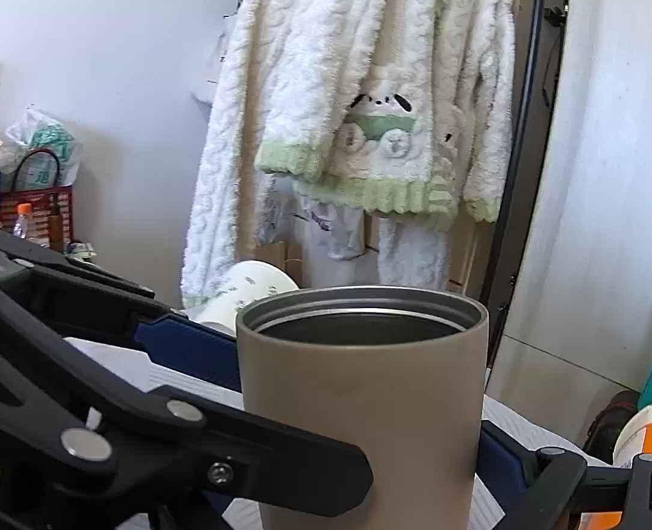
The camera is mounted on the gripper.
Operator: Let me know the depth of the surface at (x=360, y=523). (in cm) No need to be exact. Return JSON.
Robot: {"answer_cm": 9}
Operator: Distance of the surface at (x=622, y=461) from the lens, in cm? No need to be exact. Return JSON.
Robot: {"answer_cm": 18}
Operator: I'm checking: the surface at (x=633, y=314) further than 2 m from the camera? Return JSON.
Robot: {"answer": false}
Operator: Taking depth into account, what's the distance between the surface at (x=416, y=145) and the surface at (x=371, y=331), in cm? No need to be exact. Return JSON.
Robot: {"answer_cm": 60}
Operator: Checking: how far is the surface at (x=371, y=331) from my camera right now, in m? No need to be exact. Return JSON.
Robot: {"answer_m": 0.15}
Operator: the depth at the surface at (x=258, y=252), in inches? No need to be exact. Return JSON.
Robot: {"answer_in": 54}
